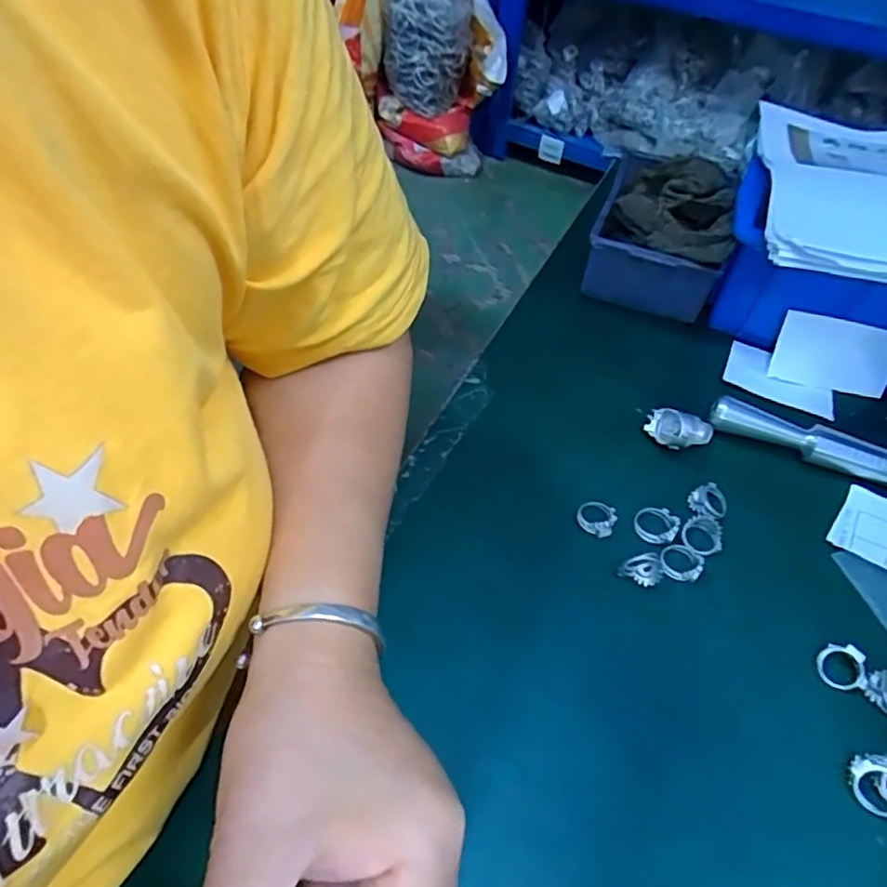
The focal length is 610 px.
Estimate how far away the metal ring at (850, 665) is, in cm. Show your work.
Endpoints: (815, 667), (865, 667)
True size ~ 2.5 cm
Size in the image = 865 - 815 = 50 px
Depth = focal length * true size / size in the image = 610 * 2.5 / 50 = 30.5 cm
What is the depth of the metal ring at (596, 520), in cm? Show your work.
Endpoints: (577, 510), (614, 527)
True size ~ 2.3 cm
Size in the image = sqrt((614 - 577)**2 + (527 - 510)**2) = 41 px
Depth = focal length * true size / size in the image = 610 * 2.3 / 41 = 34.2 cm
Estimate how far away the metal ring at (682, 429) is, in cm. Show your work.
Endpoints: (645, 421), (710, 441)
True size ~ 4.2 cm
Size in the image = sqrt((710 - 645)**2 + (441 - 421)**2) = 68 px
Depth = focal length * true size / size in the image = 610 * 4.2 / 68 = 37.7 cm
